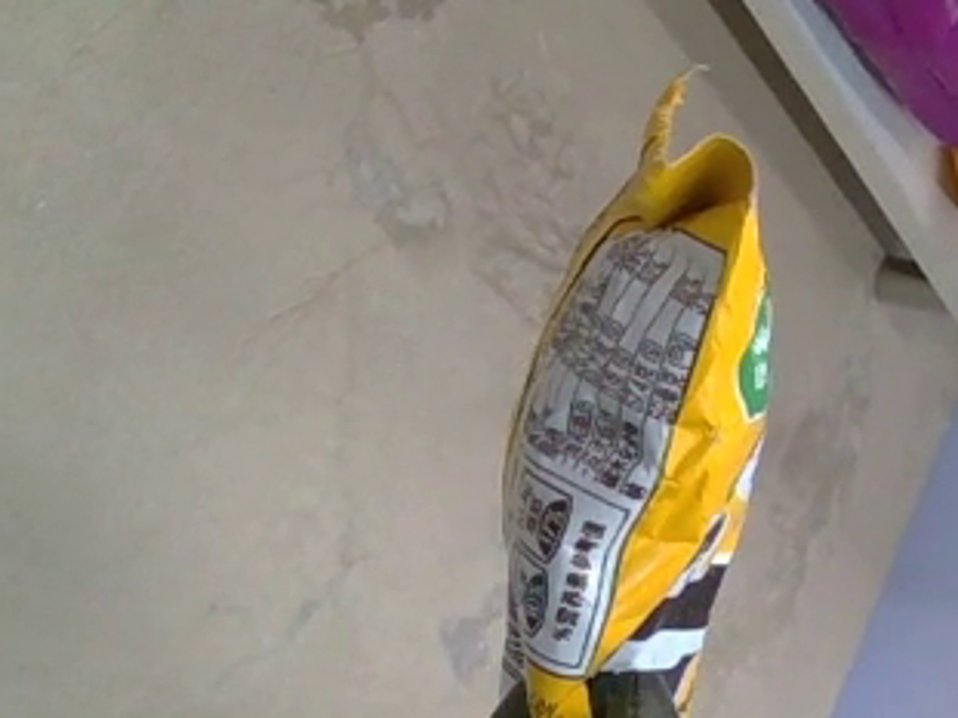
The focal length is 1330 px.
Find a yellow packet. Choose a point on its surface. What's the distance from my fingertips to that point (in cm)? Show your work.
Where the fingertips would meet: pixel (593, 702), depth ≈ 14.8 cm
Yellow packet: pixel (645, 420), depth ≈ 11.6 cm
Ahead = object depth - fingertip depth = 11.6 - 14.8 = -3.2 cm
Right of the fingertips ≈ 0.6 cm
Down from the fingertips ≈ -3.0 cm
Straight-line distance = √(ahead² + right² + down²) = √((-3.2)² + 0.6² + (-3.0)²) = 4.4 cm
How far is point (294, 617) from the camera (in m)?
0.405
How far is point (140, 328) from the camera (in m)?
0.335
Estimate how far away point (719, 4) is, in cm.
50.1
